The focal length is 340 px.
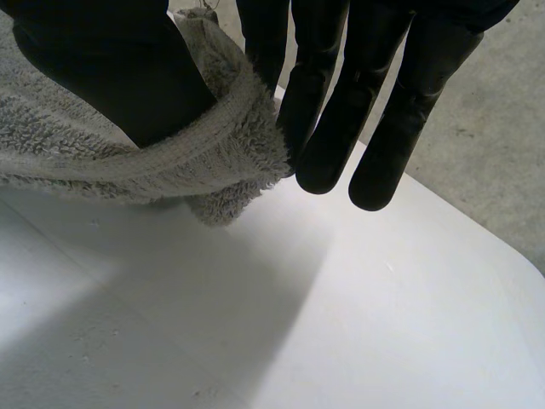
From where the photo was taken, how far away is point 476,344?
0.253 metres

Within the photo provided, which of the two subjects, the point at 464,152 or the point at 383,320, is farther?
the point at 464,152

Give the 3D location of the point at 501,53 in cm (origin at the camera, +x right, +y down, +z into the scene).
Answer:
(34.5, -22.1, 49.4)

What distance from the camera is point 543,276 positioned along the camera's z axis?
22.33 inches

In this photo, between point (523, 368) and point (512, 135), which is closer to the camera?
point (523, 368)

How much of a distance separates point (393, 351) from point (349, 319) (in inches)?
1.30

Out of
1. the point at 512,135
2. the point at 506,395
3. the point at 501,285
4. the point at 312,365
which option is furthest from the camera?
the point at 512,135

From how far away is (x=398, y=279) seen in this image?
0.867ft

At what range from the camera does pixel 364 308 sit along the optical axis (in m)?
0.214

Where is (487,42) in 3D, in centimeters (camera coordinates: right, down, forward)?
(32.6, -23.8, 49.6)

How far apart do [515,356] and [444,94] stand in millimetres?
410

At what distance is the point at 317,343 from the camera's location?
6.81 inches

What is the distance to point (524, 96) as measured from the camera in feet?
1.643

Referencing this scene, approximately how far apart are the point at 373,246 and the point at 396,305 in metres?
0.060

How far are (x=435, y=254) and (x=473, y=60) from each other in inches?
13.68

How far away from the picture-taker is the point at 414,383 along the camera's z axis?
0.188 m

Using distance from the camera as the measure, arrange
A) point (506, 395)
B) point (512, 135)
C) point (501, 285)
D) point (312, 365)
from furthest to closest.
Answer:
point (512, 135) > point (501, 285) > point (506, 395) > point (312, 365)

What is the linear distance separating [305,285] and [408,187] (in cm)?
37.2

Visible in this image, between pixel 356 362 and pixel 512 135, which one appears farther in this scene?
pixel 512 135

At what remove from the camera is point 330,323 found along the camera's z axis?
7.44 inches

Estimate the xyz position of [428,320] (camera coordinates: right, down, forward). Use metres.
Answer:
(0.116, 0.087, 0.242)

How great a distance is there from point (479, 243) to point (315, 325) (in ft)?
1.325

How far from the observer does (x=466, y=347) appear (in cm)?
24.3
